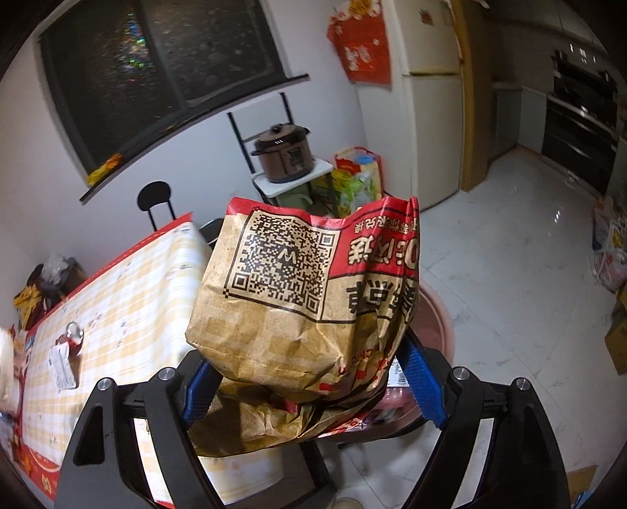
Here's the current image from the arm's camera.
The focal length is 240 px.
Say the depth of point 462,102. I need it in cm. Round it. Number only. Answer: 99
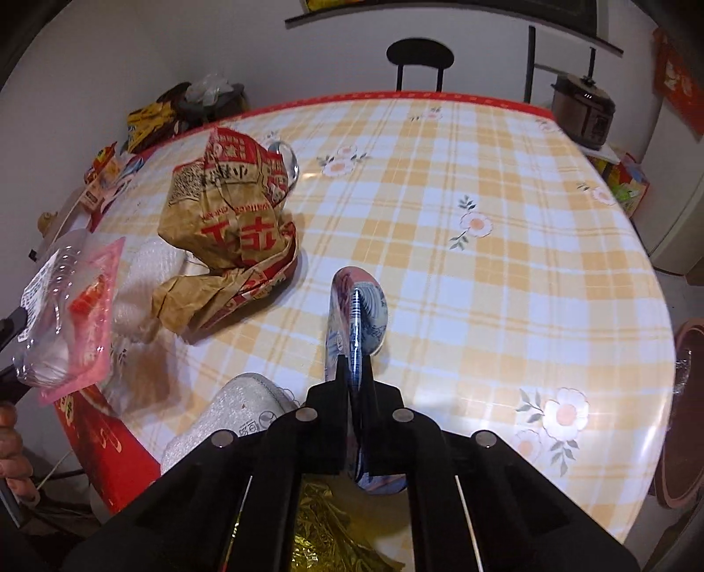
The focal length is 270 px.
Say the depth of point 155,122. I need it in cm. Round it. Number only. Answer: 75
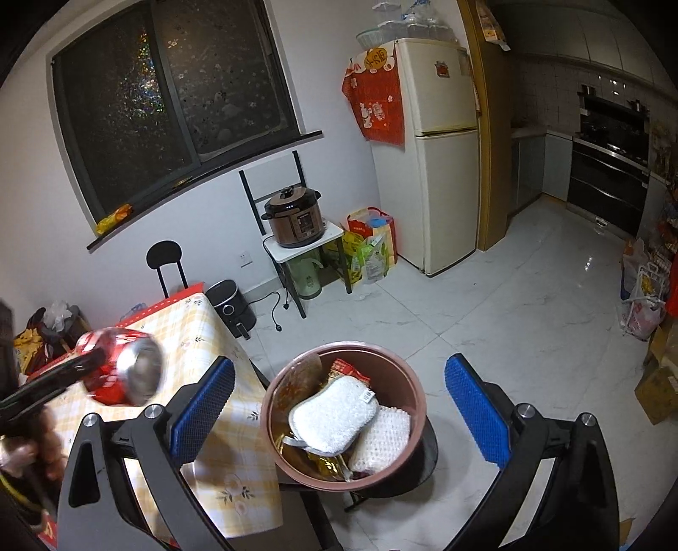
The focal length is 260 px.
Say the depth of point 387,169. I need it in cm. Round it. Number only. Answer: 140
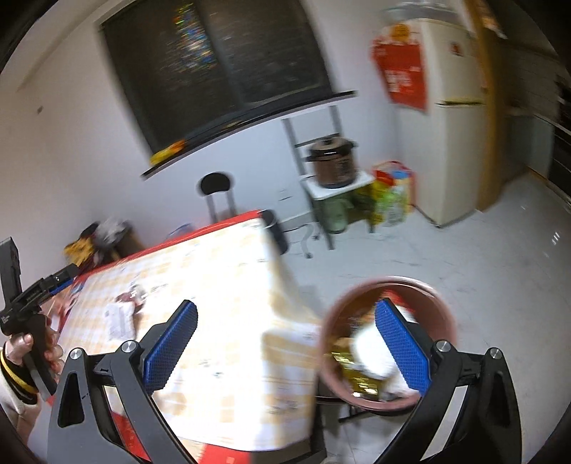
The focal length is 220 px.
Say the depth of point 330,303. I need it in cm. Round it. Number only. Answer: 117
